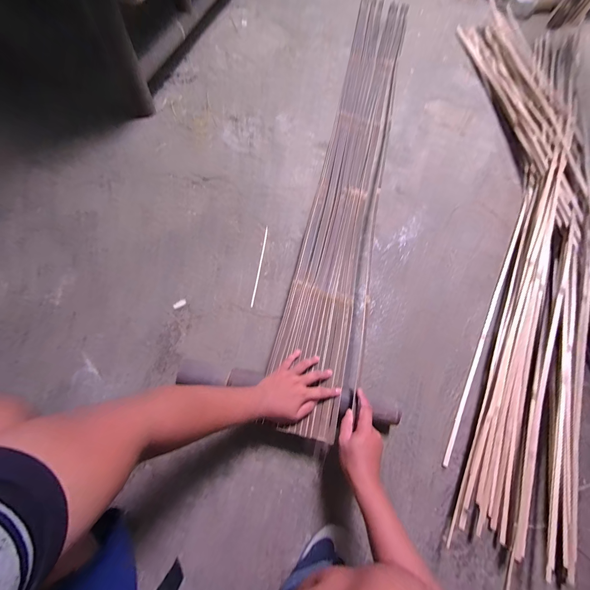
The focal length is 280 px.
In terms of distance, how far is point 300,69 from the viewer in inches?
46.31

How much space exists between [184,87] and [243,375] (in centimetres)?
113.4

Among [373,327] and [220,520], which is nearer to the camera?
[220,520]

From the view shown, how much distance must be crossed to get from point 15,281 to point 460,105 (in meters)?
1.61

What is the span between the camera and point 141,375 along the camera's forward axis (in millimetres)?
646

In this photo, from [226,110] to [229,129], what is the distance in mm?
104

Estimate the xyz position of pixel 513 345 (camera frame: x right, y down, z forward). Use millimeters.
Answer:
(534, 123, 684)

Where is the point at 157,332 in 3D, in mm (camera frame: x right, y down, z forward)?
(-338, 92, 689)

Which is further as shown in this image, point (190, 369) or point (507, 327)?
point (507, 327)

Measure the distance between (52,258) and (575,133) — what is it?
1595 millimetres

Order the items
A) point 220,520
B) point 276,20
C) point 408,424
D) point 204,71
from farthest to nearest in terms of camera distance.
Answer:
point 276,20
point 204,71
point 408,424
point 220,520

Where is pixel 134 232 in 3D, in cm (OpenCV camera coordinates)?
(-46.5, -18.2, 81.2)

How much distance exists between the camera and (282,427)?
57.0 cm

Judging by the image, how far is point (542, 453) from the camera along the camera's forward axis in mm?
627

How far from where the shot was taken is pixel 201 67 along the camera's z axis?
1141 mm

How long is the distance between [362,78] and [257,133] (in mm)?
547

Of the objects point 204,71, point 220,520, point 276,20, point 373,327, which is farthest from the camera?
point 276,20

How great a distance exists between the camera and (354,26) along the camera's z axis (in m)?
1.30

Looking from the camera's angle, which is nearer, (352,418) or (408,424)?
(352,418)

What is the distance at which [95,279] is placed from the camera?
0.73 meters

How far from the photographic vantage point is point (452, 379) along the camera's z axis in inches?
27.73

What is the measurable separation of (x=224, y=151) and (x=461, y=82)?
3.423 feet

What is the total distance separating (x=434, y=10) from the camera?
4.542 ft
